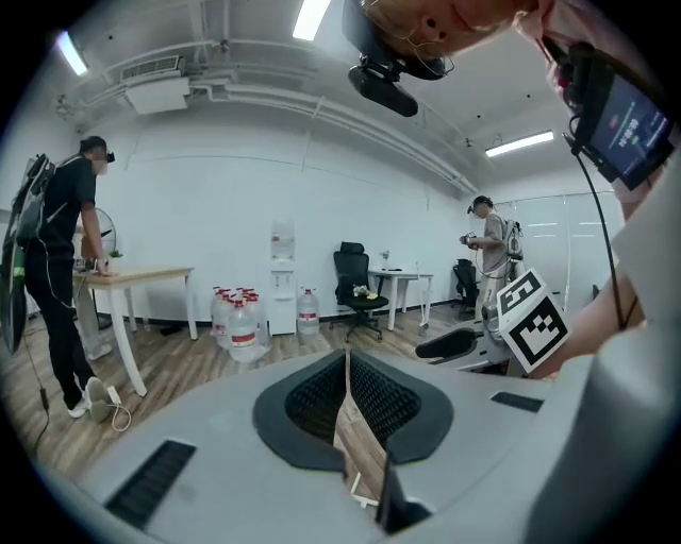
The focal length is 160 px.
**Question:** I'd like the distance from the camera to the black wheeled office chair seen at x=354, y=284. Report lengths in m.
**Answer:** Along the camera's viewing axis, the black wheeled office chair seen at x=354, y=284 is 2.05 meters out.

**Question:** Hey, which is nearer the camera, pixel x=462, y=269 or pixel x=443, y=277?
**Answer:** Looking at pixel x=462, y=269 and pixel x=443, y=277, the camera sits closer to pixel x=462, y=269.

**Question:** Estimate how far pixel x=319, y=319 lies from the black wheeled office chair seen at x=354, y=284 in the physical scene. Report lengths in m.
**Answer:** Taking depth into account, the black wheeled office chair seen at x=354, y=284 and pixel x=319, y=319 are 0.67 meters apart.

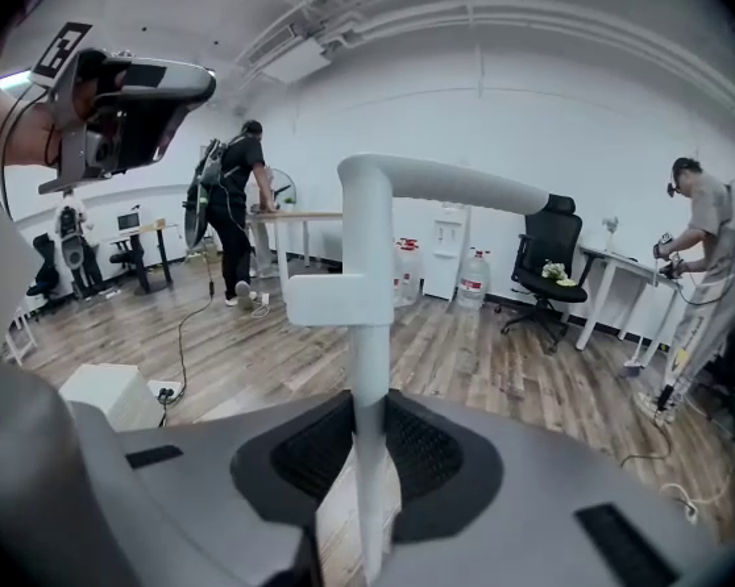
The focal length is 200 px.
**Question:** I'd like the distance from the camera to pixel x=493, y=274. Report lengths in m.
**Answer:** Along the camera's viewing axis, pixel x=493, y=274 is 1.72 meters out.

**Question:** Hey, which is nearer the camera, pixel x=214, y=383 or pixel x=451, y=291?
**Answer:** Looking at pixel x=214, y=383 and pixel x=451, y=291, the camera sits closer to pixel x=214, y=383.

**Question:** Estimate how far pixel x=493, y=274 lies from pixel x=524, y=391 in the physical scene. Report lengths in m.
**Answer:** Taking depth into account, pixel x=524, y=391 and pixel x=493, y=274 are 1.25 meters apart.

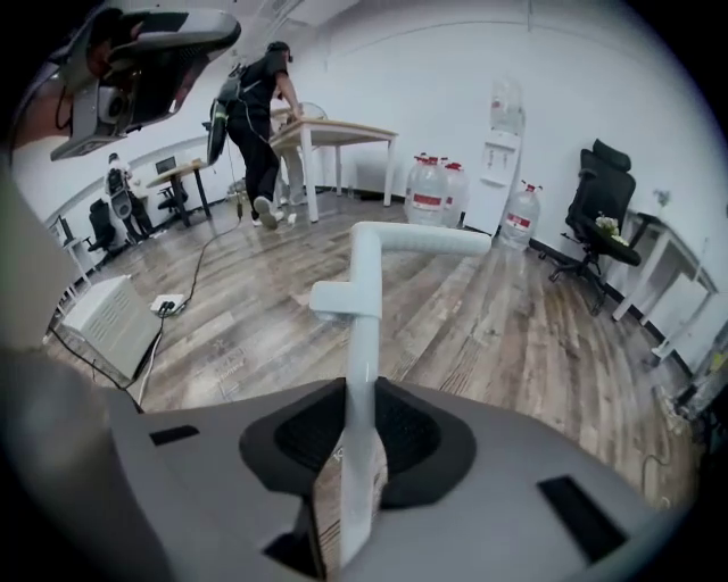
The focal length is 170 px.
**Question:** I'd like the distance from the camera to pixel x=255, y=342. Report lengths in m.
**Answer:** Along the camera's viewing axis, pixel x=255, y=342 is 0.45 meters out.

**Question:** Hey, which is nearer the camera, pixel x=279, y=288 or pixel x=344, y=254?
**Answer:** Looking at pixel x=279, y=288 and pixel x=344, y=254, the camera sits closer to pixel x=279, y=288.

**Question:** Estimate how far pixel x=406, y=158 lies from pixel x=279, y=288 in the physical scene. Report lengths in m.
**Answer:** Taking depth into account, pixel x=279, y=288 and pixel x=406, y=158 are 1.89 meters apart.

